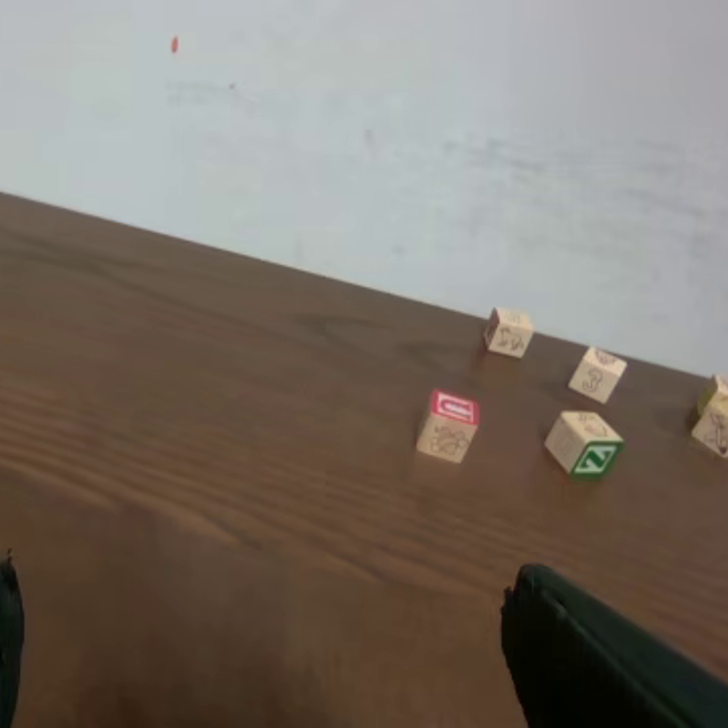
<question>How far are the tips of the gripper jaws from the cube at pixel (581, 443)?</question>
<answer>~383 mm</answer>
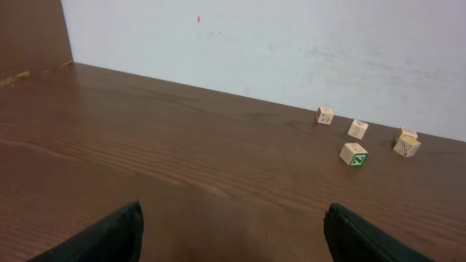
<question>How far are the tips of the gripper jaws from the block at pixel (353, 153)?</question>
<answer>~382 mm</answer>
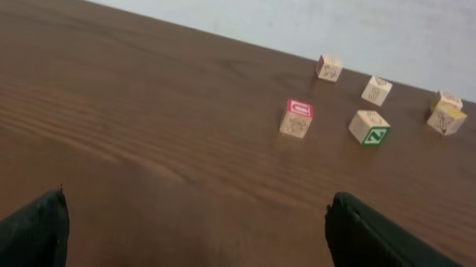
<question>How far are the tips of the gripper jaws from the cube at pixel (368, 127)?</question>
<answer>~383 mm</answer>
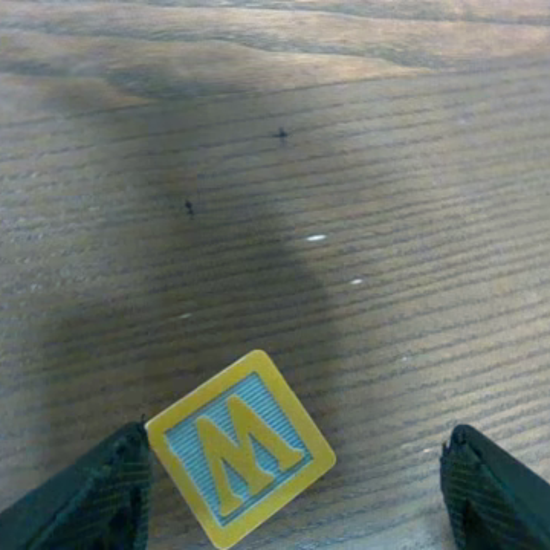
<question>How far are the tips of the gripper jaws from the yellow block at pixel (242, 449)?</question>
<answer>~12 mm</answer>
